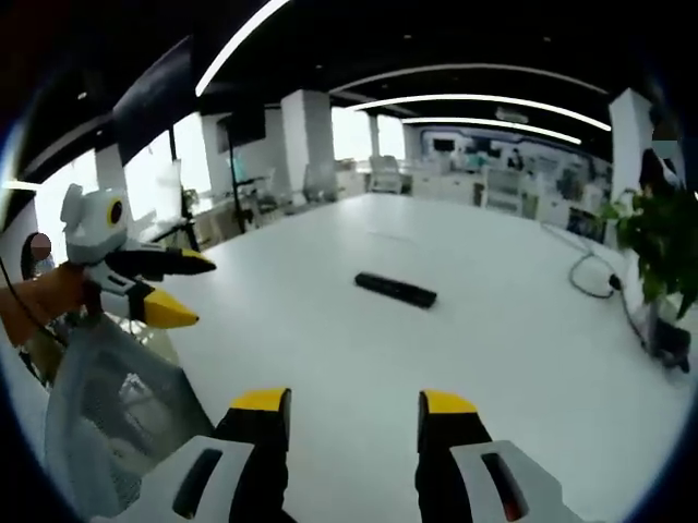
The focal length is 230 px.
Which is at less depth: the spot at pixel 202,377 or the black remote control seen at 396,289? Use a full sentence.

Out of the spot at pixel 202,377 and the black remote control seen at 396,289, closest to the camera is the spot at pixel 202,377.

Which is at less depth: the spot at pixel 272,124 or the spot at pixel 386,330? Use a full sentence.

Out of the spot at pixel 272,124 and the spot at pixel 386,330, closest to the camera is the spot at pixel 386,330.

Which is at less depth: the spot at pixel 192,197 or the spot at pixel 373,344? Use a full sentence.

Out of the spot at pixel 192,197 and the spot at pixel 373,344, closest to the camera is the spot at pixel 373,344.

